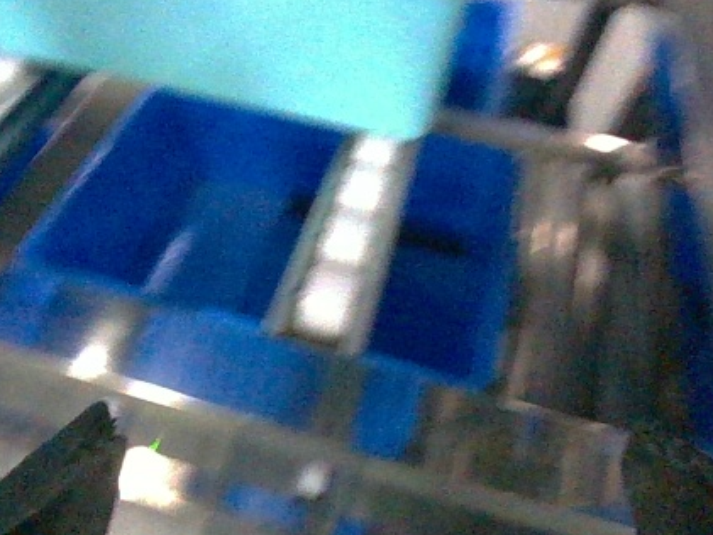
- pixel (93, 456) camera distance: 3.4in.
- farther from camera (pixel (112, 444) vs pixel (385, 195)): Pixel (385, 195).
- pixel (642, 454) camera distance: 3.9in.
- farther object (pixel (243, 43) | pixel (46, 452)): Pixel (243, 43).
